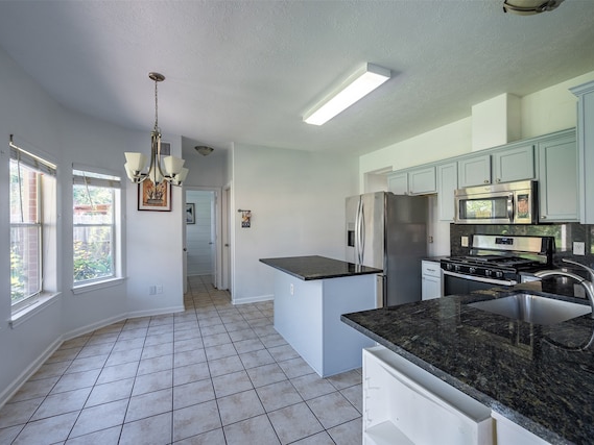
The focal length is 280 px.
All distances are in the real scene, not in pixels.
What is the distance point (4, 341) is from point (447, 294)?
414 centimetres

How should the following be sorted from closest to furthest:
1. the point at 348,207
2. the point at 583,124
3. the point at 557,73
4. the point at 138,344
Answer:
the point at 583,124 → the point at 557,73 → the point at 138,344 → the point at 348,207

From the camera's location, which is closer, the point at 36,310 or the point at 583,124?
the point at 583,124

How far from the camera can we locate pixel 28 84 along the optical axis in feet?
8.10

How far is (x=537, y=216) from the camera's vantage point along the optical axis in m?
2.69

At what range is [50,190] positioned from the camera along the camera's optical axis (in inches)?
117

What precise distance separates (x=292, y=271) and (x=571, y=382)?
200cm

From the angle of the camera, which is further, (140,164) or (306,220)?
(306,220)

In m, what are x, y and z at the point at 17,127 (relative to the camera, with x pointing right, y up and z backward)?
(-2.38, 0.81, -2.31)

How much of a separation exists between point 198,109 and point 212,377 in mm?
2789

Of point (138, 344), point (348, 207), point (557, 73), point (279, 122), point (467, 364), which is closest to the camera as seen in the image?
point (467, 364)

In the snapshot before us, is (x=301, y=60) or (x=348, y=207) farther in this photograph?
(x=348, y=207)

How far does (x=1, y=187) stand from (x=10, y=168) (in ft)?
0.98

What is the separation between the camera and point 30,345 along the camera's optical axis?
246cm

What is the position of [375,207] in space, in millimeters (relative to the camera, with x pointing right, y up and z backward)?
(1114, 208, -3983)

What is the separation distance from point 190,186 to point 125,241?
1722 mm

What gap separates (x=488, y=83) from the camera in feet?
8.73

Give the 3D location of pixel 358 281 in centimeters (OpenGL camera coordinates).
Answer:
(57, -56, -260)

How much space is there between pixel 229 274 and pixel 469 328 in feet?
15.9

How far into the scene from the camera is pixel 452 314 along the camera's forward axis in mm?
1324

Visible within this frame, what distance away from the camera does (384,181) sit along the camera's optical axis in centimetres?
568

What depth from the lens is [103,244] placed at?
143 inches

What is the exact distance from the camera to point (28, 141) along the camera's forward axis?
249 cm
